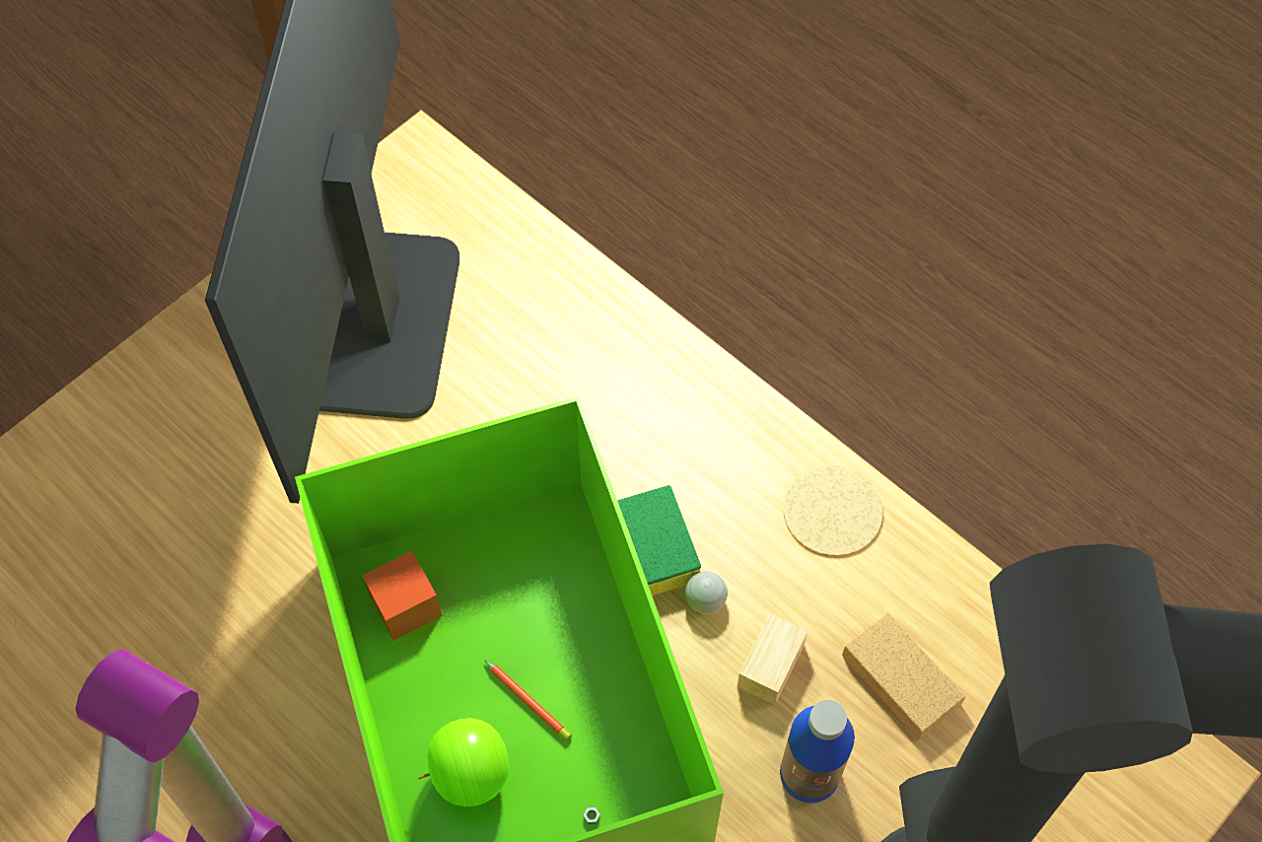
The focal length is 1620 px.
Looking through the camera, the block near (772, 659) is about 1.48 m away.
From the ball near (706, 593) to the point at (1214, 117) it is 1.65 m.
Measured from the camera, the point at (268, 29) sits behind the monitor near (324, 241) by 1.11 m.
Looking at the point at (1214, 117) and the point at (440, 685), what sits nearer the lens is the point at (440, 685).
